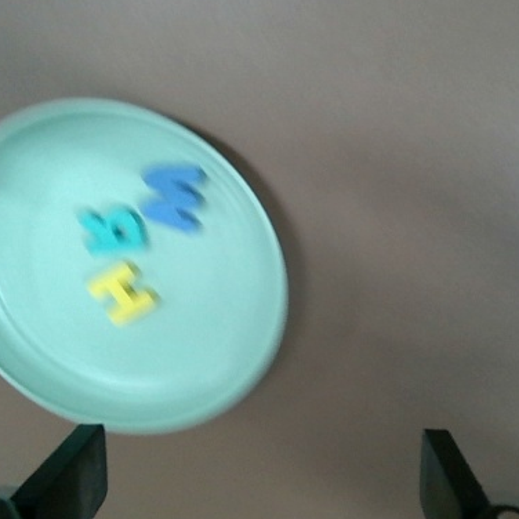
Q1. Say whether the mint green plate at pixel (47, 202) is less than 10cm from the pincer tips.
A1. nope

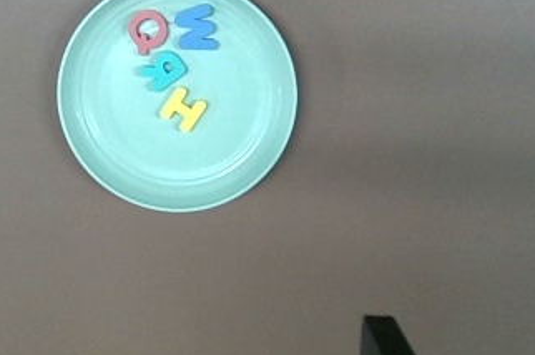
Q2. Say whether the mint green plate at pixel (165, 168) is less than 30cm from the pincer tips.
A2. nope

